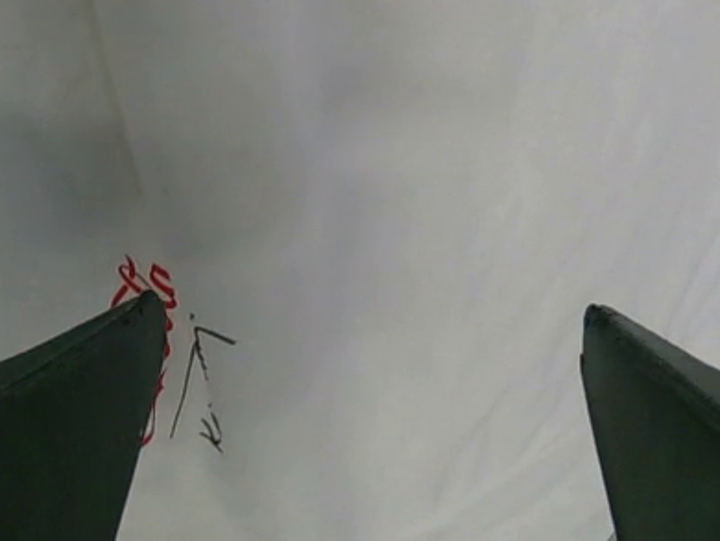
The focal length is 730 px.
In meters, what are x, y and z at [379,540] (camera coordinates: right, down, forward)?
(0.009, 0.121, 0.333)

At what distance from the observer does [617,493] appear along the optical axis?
0.12 meters

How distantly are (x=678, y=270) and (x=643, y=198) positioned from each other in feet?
0.25

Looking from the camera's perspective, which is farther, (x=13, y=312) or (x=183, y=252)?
(x=183, y=252)

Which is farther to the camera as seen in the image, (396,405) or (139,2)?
(396,405)

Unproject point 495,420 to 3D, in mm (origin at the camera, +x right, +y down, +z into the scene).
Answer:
(66, 71, 348)

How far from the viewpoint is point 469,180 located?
26.9cm

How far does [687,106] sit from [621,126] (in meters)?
0.05

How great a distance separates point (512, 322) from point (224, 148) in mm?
169

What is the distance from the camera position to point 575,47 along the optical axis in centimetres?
27.3

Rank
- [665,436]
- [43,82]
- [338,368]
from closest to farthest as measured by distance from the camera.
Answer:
[665,436] → [43,82] → [338,368]

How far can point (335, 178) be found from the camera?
233 mm

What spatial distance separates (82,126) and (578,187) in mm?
211

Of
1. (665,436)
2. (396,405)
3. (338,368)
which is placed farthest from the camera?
(396,405)

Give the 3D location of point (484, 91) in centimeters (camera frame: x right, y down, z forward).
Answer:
(4.5, -6.4, 25.5)

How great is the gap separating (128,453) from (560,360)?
26.8 centimetres

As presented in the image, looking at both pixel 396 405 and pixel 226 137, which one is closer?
pixel 226 137

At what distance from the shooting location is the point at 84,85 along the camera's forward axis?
17.7 centimetres

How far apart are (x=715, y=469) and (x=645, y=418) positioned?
0.082 ft

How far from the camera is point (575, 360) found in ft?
1.22

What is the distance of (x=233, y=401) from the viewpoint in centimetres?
24.7

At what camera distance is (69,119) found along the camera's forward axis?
0.18 metres

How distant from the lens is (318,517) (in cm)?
30.0
